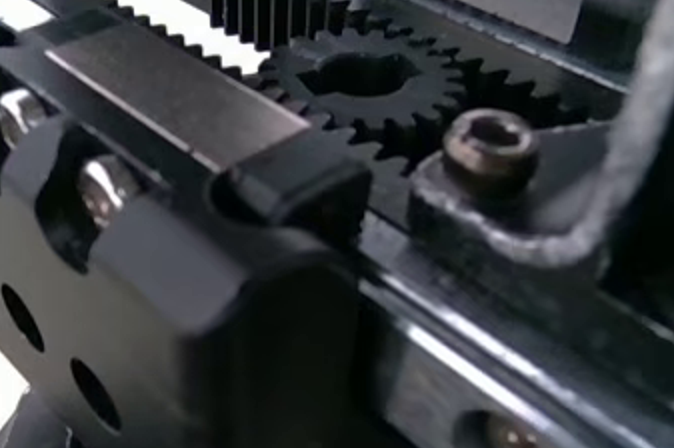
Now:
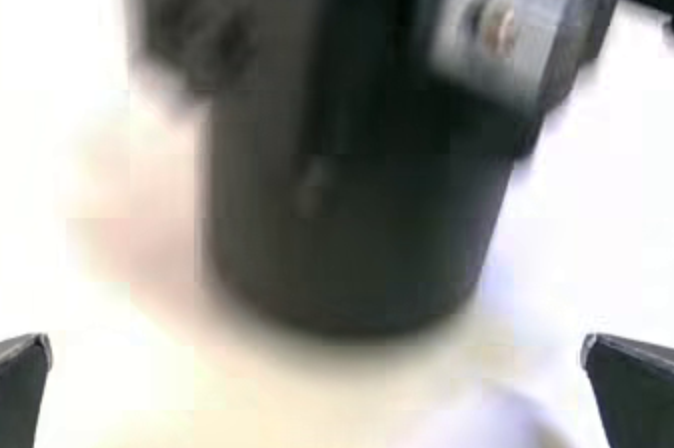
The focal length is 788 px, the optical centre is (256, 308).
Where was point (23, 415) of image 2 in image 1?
on the gripper
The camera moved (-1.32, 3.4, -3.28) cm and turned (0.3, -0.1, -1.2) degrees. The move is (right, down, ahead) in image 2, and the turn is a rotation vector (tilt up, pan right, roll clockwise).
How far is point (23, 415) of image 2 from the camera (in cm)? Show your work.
Match in image 1: it moves with the camera, so can't triangulate
Depth by eye ≈ 8.7 cm
